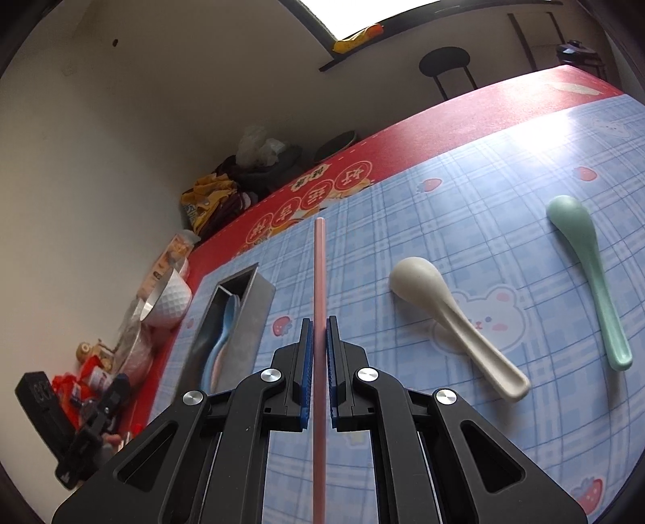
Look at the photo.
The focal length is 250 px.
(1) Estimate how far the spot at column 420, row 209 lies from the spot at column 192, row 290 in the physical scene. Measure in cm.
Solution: 51.0
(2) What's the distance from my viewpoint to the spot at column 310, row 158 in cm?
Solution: 116.4
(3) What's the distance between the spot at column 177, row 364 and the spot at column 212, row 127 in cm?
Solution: 121.7
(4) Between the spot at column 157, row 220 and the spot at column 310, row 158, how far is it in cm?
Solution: 77.6
